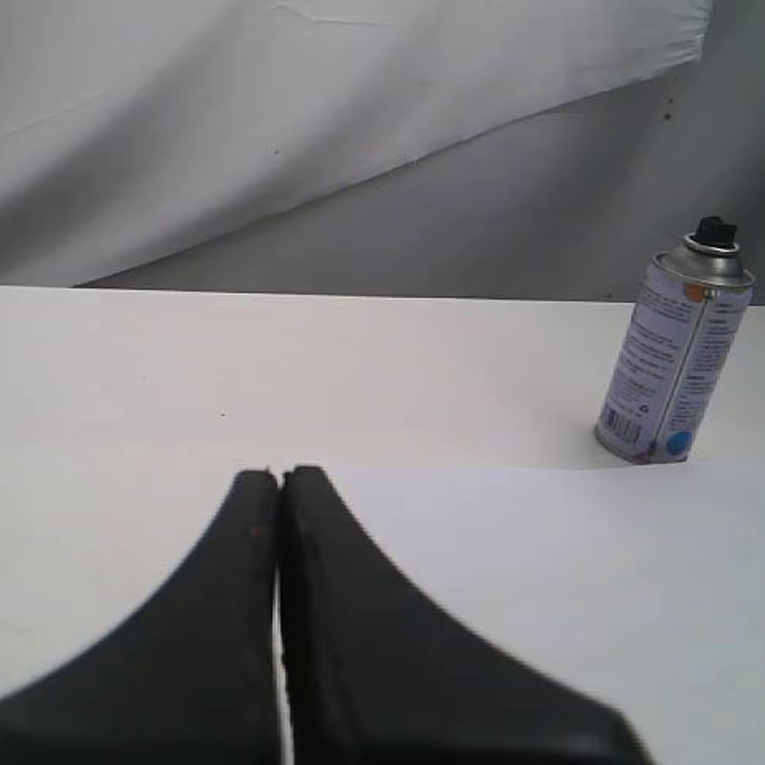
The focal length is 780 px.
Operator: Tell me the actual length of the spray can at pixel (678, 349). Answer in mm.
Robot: 167 mm
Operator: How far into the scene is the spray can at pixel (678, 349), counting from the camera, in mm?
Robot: 491 mm
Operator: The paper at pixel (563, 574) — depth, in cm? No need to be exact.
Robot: 43 cm
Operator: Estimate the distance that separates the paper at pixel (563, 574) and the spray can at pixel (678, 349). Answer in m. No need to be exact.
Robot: 0.17 m
